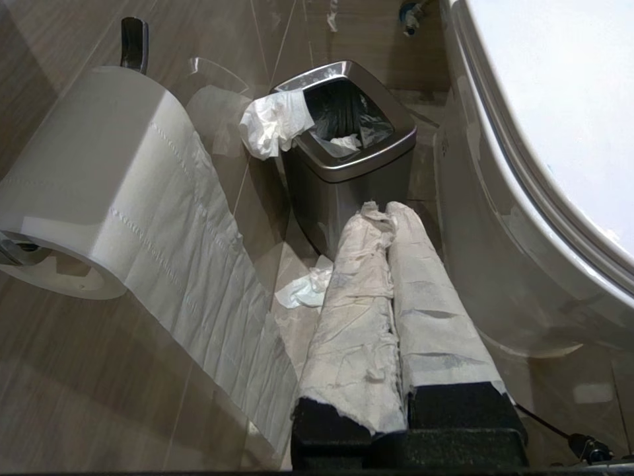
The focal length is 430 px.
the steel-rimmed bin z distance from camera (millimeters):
602
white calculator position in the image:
White calculator not found.
